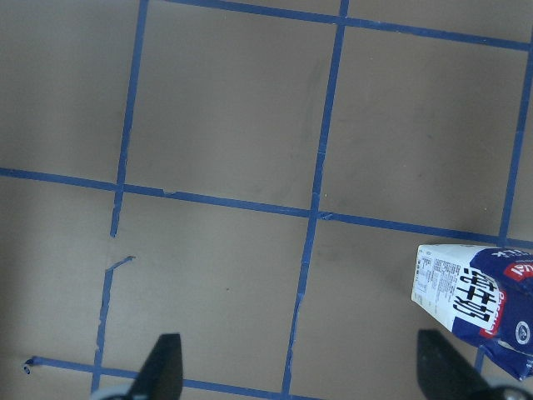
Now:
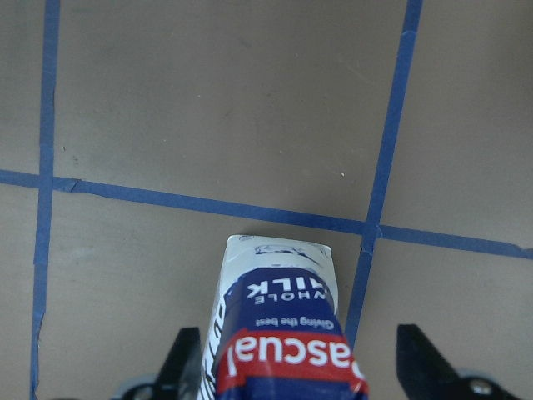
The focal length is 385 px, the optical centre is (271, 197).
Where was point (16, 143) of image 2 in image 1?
[298, 192]
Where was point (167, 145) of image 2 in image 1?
[385, 193]
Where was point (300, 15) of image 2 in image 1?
[461, 123]
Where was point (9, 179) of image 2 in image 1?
[292, 212]
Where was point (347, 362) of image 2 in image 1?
out of view
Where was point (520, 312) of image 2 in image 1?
out of view
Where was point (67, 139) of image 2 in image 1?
[328, 190]
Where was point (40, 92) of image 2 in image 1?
[315, 163]
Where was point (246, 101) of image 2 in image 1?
[431, 168]
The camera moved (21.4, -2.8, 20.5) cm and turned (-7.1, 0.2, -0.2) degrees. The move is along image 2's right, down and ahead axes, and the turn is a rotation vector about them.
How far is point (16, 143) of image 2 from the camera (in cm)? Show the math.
In image 1: (298, 192)
Lens distortion: small
Without the rotation = (298, 192) rotated by (7.1, -0.2, 0.2) degrees = (297, 144)
Disparity in x = 297 - 16 = 281 px
Pixels from centre = 297 - 271 = 26 px
Depth = (focal length * move right - pixels from centre * move ahead) / disparity = (385 * 21.4 - 26 * 20.5) / 281 = (8239 - 533) / 281 = 7706 / 281 = 27.4 cm
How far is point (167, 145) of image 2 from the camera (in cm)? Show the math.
In image 1: (385, 193)
Lens distortion: small
Without the rotation = (385, 193) rotated by (7.1, -0.2, 0.2) degrees = (385, 145)
Disparity in x = 385 - 167 = 218 px
Pixels from centre = 385 - 271 = 114 px
Depth = (focal length * move right - pixels from centre * move ahead) / disparity = (385 * 21.4 - 114 * 20.5) / 218 = (8239 - 2337) / 218 = 5902 / 218 = 27.1 cm
